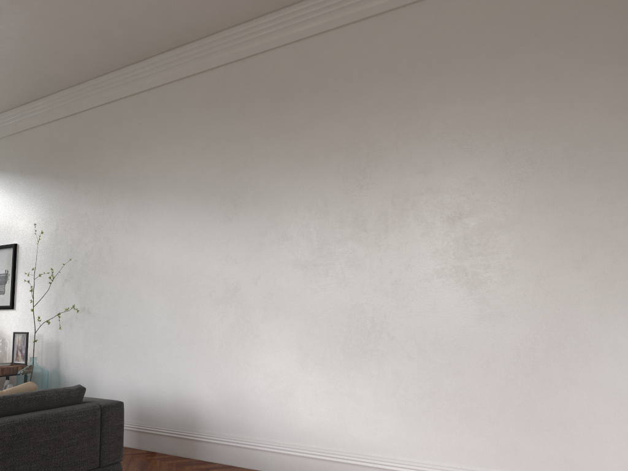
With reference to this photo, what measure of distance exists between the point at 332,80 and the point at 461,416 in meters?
2.81

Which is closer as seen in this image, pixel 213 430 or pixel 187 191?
pixel 213 430

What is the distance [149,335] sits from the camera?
5392mm

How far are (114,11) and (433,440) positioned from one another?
14.7 feet

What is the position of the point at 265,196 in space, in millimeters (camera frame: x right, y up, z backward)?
(-423, 447, -4781)

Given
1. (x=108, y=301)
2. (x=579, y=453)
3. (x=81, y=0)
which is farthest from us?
(x=108, y=301)

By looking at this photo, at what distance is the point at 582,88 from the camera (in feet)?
11.5

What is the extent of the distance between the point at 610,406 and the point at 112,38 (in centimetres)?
524

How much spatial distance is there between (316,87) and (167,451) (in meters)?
3.59

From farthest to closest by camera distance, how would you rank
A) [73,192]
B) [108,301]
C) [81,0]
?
[73,192] → [108,301] → [81,0]

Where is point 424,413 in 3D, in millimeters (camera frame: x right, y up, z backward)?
(779, -1177, -3847)

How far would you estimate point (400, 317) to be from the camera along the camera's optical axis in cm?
401

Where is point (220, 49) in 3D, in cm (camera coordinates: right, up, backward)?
(-90, 189, -521)

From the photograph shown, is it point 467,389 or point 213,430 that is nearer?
point 467,389

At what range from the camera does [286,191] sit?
467cm

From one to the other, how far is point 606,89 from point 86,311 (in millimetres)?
5300

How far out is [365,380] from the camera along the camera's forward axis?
4110 mm

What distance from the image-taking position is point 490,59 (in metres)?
3.83

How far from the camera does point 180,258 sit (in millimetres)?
5265

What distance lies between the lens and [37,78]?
621 centimetres

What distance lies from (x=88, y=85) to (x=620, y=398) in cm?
604

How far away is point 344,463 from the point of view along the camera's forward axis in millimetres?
4120

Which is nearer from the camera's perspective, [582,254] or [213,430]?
[582,254]
